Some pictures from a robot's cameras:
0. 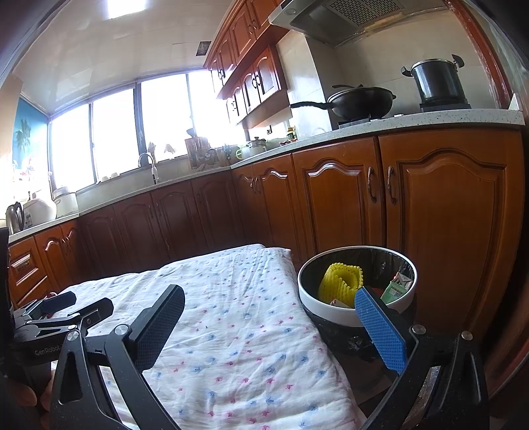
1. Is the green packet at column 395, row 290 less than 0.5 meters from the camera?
yes
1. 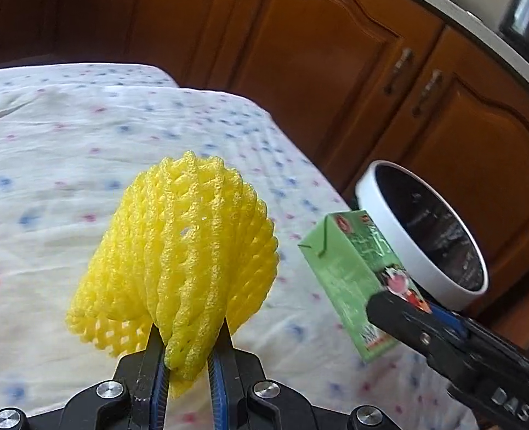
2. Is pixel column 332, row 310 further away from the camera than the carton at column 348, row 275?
yes
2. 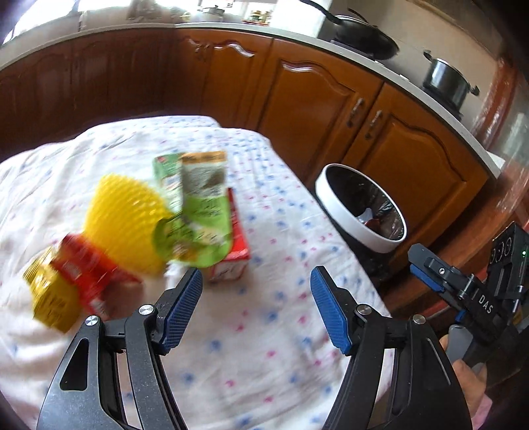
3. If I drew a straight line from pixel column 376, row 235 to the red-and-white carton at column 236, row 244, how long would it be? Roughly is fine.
~0.2 meters
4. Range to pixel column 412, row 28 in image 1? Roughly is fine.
~0.5 meters
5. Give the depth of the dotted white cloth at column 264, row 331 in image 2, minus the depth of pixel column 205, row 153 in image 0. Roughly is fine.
-1.7 meters
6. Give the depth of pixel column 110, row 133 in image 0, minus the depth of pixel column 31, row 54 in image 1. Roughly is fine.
0.5 meters
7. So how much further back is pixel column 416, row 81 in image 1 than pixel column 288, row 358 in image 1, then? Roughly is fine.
~0.4 meters
